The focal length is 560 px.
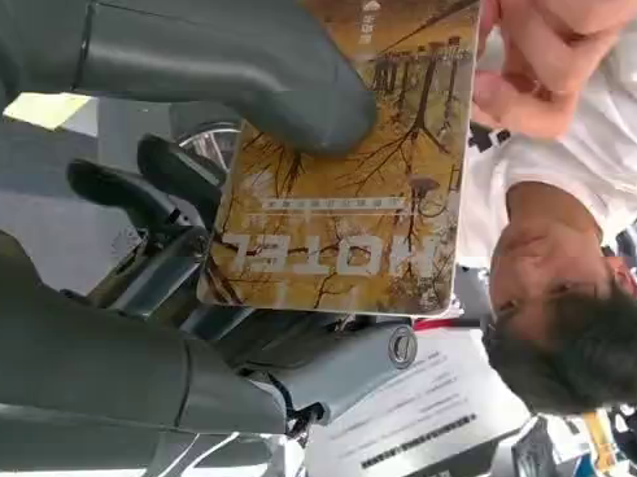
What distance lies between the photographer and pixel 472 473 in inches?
258.71

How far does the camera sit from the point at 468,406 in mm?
6701

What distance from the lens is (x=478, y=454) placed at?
21.584 ft

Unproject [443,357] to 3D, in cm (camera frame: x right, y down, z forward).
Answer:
(156.0, 147.4, 692.6)

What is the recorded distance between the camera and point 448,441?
6.73m

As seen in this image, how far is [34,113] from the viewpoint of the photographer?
0.59 m

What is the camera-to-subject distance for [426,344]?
7040mm

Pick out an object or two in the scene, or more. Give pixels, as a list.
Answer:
- card [358,192]

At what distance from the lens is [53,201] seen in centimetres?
209.7

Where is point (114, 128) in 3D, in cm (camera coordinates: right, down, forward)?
(-55.7, -30.4, 158.7)

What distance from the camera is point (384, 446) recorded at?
6999 mm
